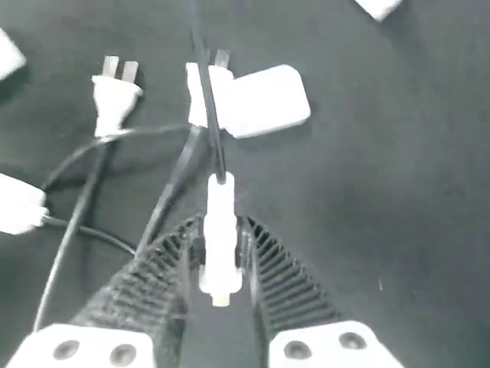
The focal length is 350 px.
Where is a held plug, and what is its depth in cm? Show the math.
Location: (220, 201)
Endpoints: (220, 184), (220, 306)
Apparent size = 306 − 184 = 122 px
Physical size ≈ 4.4 cm
Depth = focal length × physical size ÷ apparent size = 350 × 4.4 ÷ 122 = 12.6 cm
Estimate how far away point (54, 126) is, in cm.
22.3
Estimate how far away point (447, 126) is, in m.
0.22
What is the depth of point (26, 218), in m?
0.21
